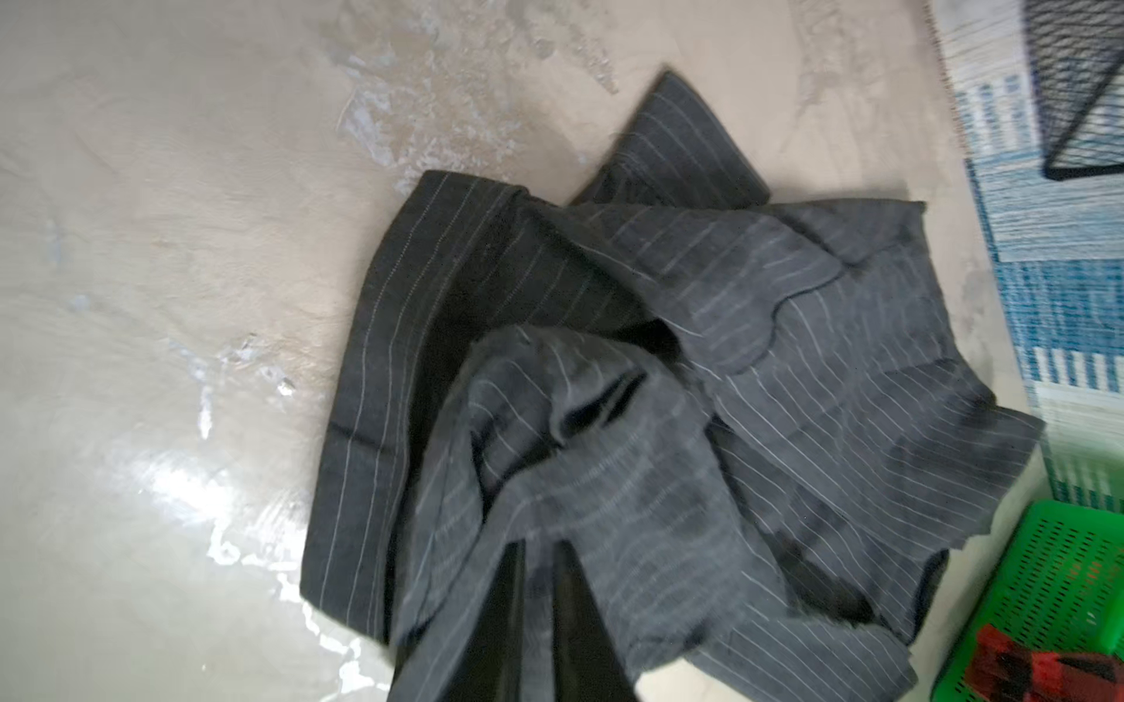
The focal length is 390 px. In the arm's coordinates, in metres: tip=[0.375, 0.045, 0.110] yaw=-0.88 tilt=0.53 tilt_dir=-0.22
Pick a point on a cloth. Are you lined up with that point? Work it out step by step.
Cloth: at (809, 457)
Spot straight below the gripper: (447, 426)
Error right in the image ≈ 0.229 m
Error up in the image ≈ -0.045 m
Image right, in the arm's axes = (cos(yaw), sin(yaw)) = (cos(-0.88), sin(-0.88)) = (0.637, -0.771)
Image up, in the arm's axes = (-sin(yaw), cos(yaw)) = (0.771, 0.637)
Move = error right · image right + error up · image up = 0.229 · (0.637, -0.771) + (-0.045) · (0.771, 0.637) = (0.111, -0.205) m
New position = tip + move = (0.375, 0.045) + (0.111, -0.205) = (0.486, -0.160) m
Length of the move = √(0.111² + (-0.205)²) = 0.233 m
Lined up (within 0.02 m)? 0.233 ≥ 0.02, so no
